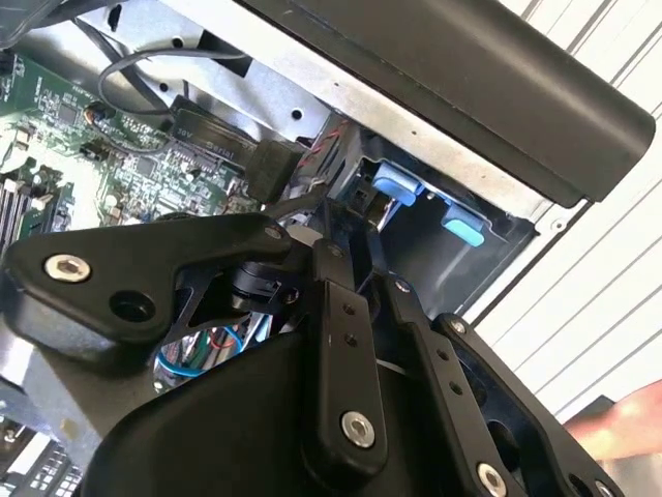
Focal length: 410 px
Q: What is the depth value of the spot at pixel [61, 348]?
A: 2.6in
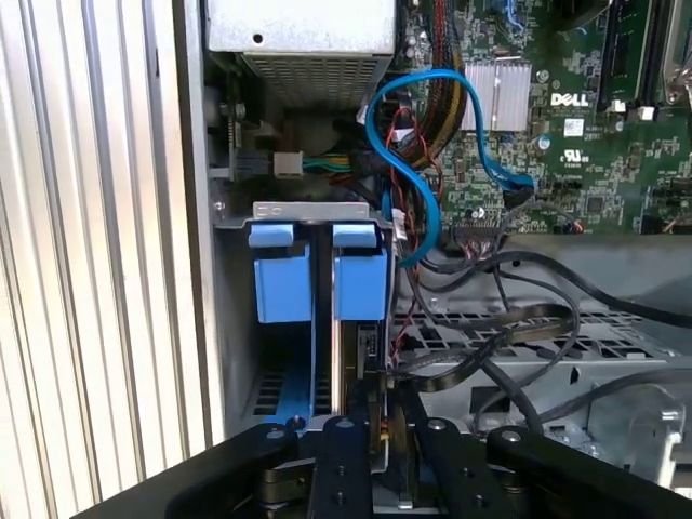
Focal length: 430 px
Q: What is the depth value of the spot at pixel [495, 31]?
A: 10.8in
